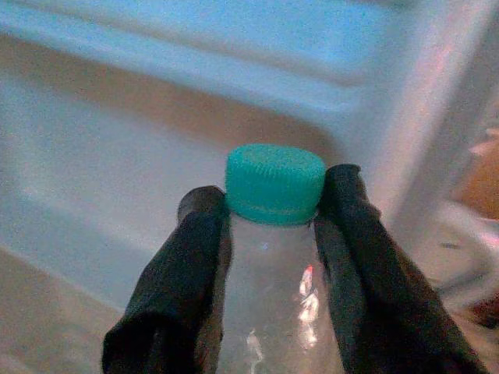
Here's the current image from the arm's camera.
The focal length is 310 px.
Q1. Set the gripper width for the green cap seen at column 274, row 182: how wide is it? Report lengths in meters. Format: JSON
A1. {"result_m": 0.028}

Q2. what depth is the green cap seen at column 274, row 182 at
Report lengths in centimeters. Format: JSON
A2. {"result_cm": 8.8}

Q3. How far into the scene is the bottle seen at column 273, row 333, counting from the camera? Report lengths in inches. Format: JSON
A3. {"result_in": 4.7}

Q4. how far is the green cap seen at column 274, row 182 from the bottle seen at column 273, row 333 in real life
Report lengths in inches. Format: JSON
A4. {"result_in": 2.6}

